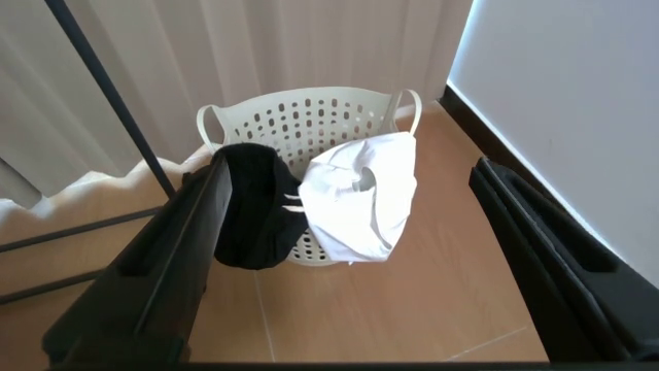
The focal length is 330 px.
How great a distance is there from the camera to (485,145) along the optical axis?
116.4 centimetres

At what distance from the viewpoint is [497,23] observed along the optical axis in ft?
3.250

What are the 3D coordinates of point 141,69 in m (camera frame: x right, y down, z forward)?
(-0.473, -0.297, 0.826)

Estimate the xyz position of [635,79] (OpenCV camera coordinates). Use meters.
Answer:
(0.651, -0.229, 0.701)

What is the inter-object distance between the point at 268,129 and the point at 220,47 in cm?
25.2

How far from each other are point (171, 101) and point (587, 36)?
41.80 inches

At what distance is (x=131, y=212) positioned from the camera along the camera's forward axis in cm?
101.4

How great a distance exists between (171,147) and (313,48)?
20.88 inches

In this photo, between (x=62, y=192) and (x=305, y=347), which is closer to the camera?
(x=305, y=347)

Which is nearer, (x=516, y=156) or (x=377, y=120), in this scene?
(x=377, y=120)

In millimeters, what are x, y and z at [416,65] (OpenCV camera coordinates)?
(305, -428, 1165)

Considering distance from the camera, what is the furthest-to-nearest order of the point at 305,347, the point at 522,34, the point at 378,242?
the point at 522,34 → the point at 305,347 → the point at 378,242

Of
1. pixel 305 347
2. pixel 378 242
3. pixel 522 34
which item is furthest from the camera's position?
pixel 522 34

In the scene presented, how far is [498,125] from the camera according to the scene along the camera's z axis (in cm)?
110.0

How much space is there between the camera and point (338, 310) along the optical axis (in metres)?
0.814

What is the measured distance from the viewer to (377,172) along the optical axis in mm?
599

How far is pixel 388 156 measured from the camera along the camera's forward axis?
1.994ft

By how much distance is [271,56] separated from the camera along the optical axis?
3.086ft

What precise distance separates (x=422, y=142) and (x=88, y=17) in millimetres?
1020

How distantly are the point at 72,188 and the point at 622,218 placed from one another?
1550 millimetres

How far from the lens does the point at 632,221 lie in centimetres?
78.8

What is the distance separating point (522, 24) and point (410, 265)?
73.5 centimetres
